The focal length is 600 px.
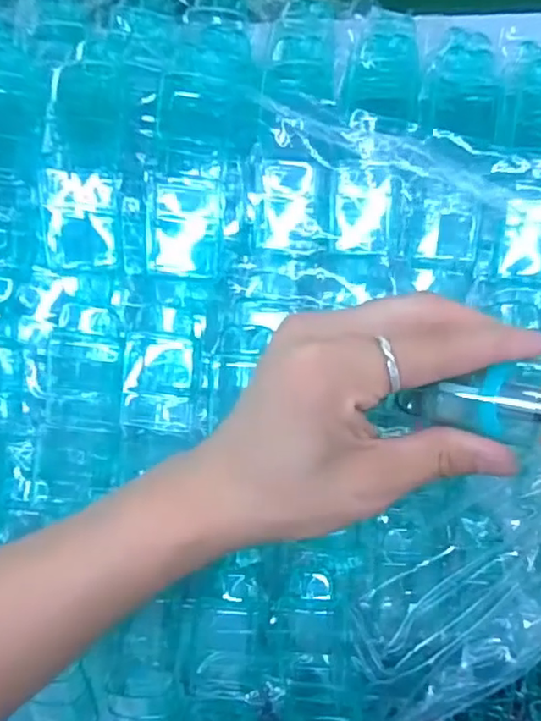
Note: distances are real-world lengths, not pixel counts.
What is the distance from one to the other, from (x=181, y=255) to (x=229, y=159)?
0.052m

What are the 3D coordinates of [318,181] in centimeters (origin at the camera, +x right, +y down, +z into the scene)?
(2.5, -8.5, 30.5)

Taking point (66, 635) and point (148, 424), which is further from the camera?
point (148, 424)

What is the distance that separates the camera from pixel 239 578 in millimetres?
294

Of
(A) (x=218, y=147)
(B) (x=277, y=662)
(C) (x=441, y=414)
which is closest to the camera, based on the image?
(C) (x=441, y=414)

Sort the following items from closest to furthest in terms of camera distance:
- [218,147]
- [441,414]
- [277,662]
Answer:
[441,414] → [277,662] → [218,147]

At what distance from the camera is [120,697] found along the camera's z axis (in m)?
0.317

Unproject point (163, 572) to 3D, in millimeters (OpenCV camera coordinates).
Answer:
(-43, 87, 244)

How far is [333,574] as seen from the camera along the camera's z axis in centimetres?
27.9

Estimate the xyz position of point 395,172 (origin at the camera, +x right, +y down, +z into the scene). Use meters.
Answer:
(0.062, -0.089, 0.297)

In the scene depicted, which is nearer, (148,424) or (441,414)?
(441,414)

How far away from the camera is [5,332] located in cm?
32.7

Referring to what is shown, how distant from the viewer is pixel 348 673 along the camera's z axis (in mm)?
265

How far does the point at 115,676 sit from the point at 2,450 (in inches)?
5.13

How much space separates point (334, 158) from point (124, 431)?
16.5 centimetres

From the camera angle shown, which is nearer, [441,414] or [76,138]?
[441,414]

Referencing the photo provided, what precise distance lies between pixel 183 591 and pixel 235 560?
0.105 ft

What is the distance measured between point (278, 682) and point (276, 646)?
0.019 m

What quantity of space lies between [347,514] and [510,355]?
8.5cm

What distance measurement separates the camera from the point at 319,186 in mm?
306

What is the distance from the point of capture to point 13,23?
14.30 inches

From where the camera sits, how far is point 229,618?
0.964 ft

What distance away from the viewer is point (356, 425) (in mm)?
218
